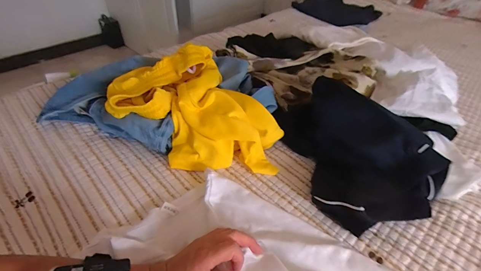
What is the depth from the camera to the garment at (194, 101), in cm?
53.2
